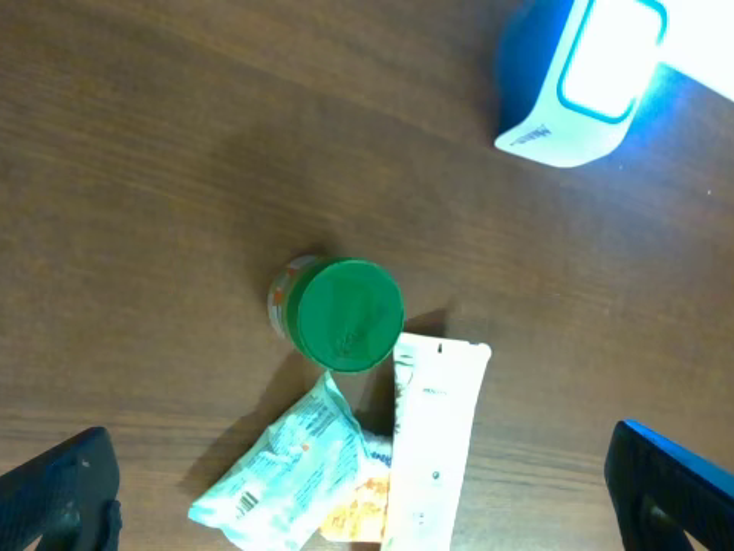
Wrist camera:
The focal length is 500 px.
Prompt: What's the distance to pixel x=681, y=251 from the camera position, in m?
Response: Pixel x=681, y=251 sits about 0.517 m away.

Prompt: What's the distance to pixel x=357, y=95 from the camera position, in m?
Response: Roughly 0.373 m from the viewpoint.

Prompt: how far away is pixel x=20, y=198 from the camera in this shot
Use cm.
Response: Close to 29.4 cm.

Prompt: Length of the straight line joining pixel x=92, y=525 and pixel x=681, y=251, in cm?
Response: Looks like 57.6 cm.

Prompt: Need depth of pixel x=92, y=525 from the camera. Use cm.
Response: Roughly 8.7 cm.

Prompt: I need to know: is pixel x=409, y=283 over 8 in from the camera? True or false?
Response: True.

